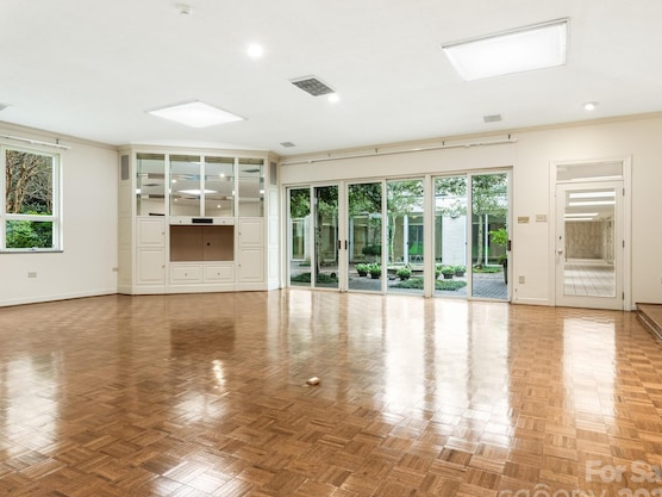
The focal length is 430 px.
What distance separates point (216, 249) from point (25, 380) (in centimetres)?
626

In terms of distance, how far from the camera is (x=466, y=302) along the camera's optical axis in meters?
7.60

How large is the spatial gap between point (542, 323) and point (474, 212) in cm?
279

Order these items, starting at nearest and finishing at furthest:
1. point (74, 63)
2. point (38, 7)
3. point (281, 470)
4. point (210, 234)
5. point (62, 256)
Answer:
point (281, 470) → point (38, 7) → point (74, 63) → point (62, 256) → point (210, 234)

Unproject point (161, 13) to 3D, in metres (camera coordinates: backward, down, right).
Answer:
(-3.59, -1.96, -1.42)

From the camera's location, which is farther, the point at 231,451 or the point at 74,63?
the point at 74,63

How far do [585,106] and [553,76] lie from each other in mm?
1429

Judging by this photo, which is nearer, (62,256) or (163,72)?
(163,72)

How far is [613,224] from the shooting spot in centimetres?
671

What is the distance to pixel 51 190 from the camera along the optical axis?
773cm

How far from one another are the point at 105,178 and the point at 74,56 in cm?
447

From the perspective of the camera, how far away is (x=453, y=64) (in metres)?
4.68

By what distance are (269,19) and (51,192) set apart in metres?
6.12

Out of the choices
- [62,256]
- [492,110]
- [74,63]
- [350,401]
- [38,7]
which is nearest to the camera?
[350,401]

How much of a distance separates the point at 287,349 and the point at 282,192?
6087mm

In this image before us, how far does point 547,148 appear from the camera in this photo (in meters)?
7.11

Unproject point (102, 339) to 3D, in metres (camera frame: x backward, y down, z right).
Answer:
(-4.67, 0.98, -2.47)

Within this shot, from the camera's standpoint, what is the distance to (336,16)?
3.66m

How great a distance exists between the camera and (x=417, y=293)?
8.44 metres

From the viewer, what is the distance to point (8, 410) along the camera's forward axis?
8.75 feet

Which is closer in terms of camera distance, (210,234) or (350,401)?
(350,401)

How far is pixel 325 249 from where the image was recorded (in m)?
9.41

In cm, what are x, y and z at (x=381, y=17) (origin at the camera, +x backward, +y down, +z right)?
(-369, -198, 43)
